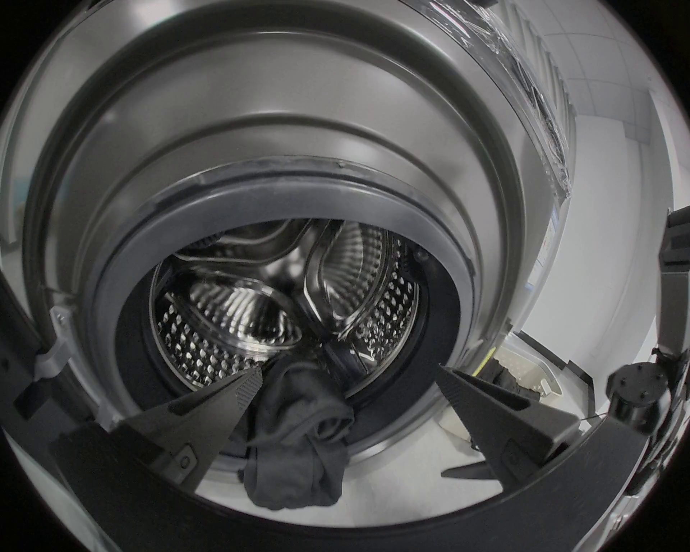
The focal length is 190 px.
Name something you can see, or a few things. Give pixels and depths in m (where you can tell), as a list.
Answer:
- white laundry basket (534, 378)
- steel drum (237, 316): 0.391 m
- dark garment (298, 437)

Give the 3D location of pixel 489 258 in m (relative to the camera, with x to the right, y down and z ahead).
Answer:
(0.121, -0.014, 0.132)

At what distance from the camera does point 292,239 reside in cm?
34.3

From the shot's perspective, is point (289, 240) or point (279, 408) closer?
point (279, 408)

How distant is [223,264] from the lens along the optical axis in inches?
12.87

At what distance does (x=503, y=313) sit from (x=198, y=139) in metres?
0.290

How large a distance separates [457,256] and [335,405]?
0.183 metres

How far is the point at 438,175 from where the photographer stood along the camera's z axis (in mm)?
86

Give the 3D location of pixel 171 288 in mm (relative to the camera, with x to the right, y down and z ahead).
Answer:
(-361, 26, 303)

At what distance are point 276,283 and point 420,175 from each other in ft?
1.136

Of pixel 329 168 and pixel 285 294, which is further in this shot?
pixel 285 294

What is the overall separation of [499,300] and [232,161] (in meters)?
0.250

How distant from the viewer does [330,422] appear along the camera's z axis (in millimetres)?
183

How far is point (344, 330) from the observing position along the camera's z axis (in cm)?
50.0

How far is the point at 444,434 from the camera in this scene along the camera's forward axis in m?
0.521

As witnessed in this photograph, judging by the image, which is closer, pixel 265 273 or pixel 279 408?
pixel 279 408

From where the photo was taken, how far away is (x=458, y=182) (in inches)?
3.58

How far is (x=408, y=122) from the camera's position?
68 mm
